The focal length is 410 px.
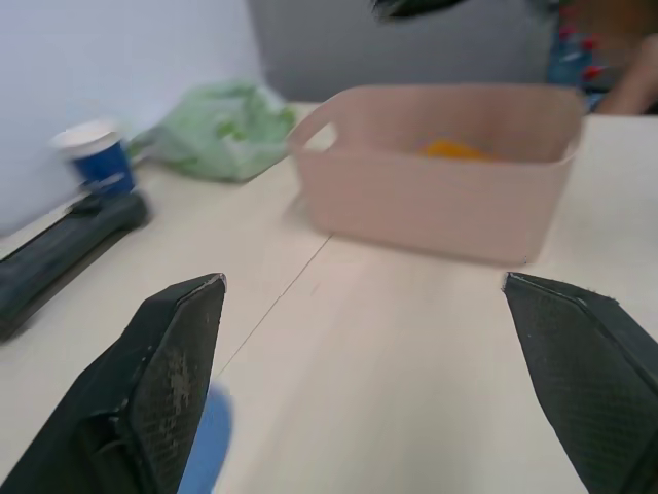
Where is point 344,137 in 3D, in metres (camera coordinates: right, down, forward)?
(0.020, -0.123, 0.470)

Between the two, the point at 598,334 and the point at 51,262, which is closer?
the point at 598,334

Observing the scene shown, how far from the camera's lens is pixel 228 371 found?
0.963ft

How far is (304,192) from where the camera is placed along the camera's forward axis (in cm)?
38.7

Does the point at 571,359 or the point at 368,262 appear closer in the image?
the point at 571,359

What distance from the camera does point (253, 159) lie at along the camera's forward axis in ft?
1.66

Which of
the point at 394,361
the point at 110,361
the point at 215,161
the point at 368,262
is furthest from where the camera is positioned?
the point at 215,161

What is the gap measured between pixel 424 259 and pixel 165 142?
0.40 metres

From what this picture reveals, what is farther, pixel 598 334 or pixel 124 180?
pixel 124 180

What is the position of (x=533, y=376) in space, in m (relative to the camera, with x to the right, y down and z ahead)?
(0.044, 0.028, 0.087)

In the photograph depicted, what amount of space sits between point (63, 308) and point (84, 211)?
0.415ft

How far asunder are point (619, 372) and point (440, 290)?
0.863ft

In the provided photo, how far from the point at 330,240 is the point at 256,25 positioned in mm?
615

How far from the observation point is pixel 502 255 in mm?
324

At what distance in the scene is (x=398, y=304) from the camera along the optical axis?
0.32 meters

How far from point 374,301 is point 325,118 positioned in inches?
8.37

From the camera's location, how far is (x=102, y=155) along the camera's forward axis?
49.1 cm

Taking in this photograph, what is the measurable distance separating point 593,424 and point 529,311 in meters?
0.03

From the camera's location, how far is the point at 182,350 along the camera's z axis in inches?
2.78

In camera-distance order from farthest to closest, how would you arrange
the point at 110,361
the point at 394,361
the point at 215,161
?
the point at 215,161
the point at 394,361
the point at 110,361

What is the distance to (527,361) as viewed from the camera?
0.294 ft

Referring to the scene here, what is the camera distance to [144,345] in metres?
0.06

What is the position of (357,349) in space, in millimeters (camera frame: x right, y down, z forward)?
(21, 74, 289)
